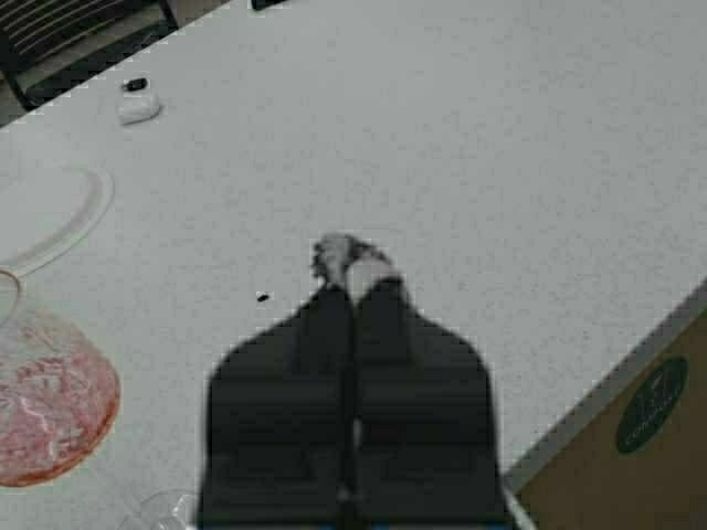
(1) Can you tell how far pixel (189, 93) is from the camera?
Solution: 91.4cm.
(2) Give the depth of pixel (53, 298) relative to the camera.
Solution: 65.9cm.
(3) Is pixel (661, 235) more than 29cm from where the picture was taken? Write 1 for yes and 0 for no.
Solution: 1
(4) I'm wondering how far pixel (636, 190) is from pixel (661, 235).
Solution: 5.6cm.
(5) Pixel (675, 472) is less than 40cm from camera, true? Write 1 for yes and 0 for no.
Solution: 0
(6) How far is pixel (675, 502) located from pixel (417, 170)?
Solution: 40.5cm.
